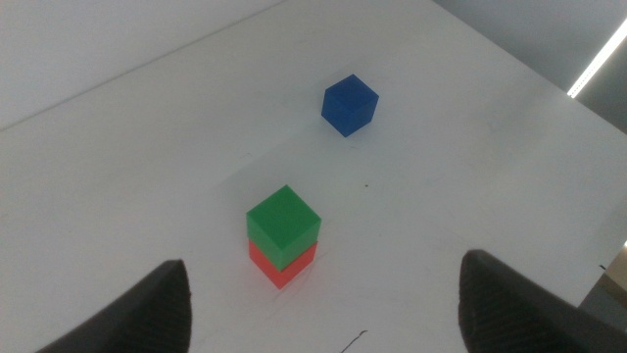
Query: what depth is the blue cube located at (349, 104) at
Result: About 0.571 m.
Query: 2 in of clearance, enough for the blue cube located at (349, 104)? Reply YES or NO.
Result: NO
